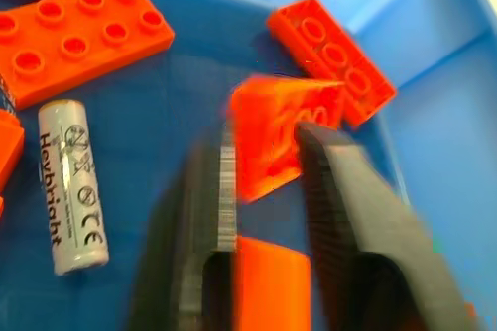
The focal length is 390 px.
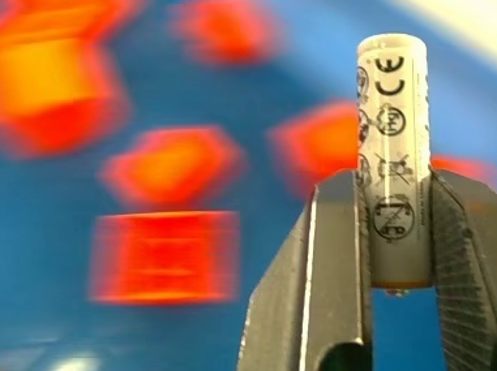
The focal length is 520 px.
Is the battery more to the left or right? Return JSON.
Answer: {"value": "right"}
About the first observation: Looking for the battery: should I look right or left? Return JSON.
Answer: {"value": "left"}
